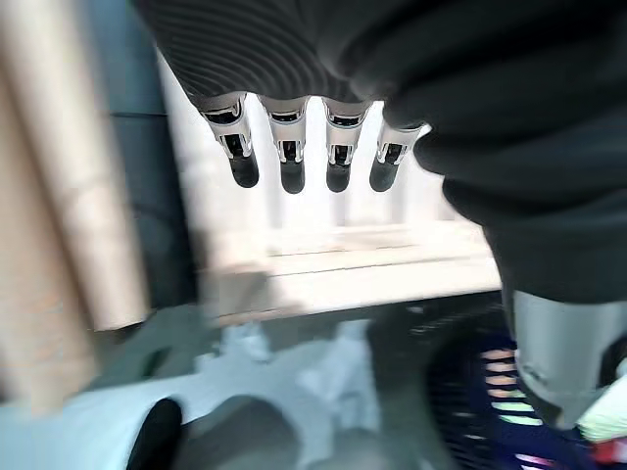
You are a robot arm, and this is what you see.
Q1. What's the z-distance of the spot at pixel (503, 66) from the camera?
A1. 4.8 centimeters

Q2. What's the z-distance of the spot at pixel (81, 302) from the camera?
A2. 19.7 centimeters

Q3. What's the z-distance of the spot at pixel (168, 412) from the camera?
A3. 56.4 centimeters

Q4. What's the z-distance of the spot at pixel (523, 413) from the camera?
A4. 38.5 centimeters

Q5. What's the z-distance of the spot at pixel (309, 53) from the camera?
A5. 6.8 centimeters

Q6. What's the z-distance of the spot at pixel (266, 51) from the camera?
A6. 6.9 centimeters

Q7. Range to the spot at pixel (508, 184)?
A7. 6.3 centimeters

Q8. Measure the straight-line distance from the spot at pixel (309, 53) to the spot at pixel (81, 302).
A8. 21.1 centimeters

